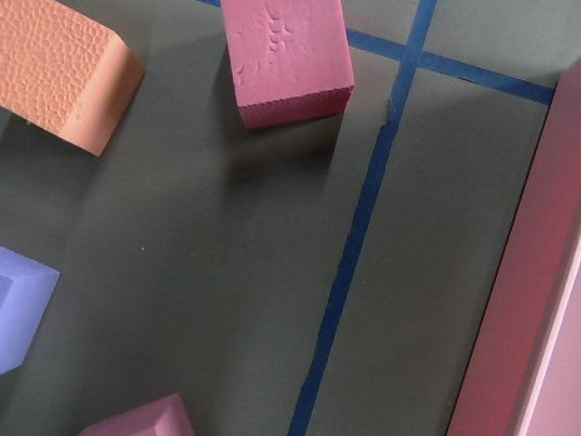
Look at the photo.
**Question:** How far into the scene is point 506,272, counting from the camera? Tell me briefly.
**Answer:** Point 506,272 appears at a camera distance of 32.4 cm.

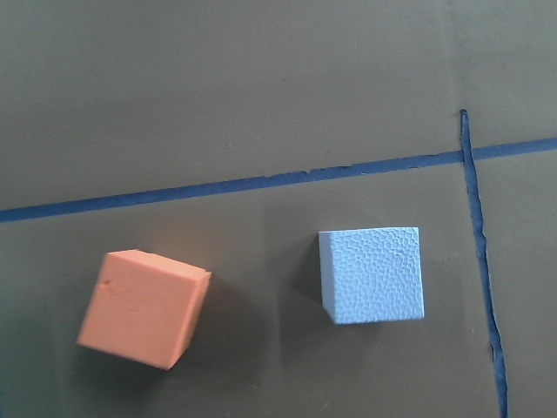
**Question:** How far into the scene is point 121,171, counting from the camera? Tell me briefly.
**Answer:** Point 121,171 appears at a camera distance of 32.4 cm.

